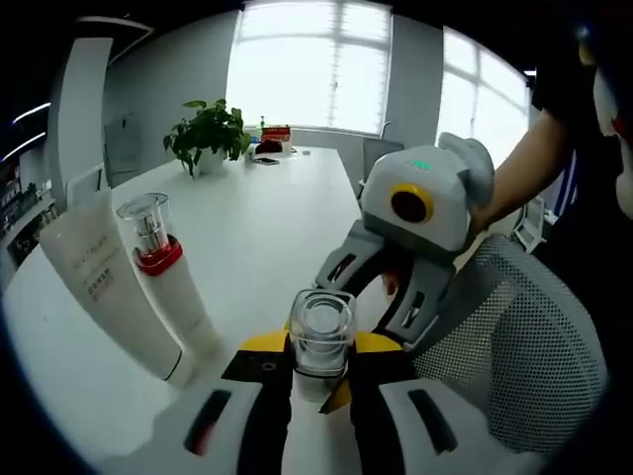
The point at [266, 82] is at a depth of 178.1 cm.
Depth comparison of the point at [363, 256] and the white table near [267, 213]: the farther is the white table near [267, 213].
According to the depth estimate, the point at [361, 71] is 173.3 cm from the camera.
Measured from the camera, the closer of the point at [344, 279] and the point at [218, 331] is the point at [344, 279].
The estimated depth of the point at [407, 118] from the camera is 191.8 cm.
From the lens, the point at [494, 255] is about 15.5 cm away.
